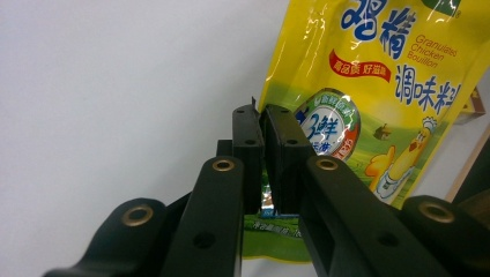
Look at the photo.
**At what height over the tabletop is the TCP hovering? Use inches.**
4.1 in

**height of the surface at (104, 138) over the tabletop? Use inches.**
0.0 in

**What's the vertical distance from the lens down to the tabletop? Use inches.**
7.9 in

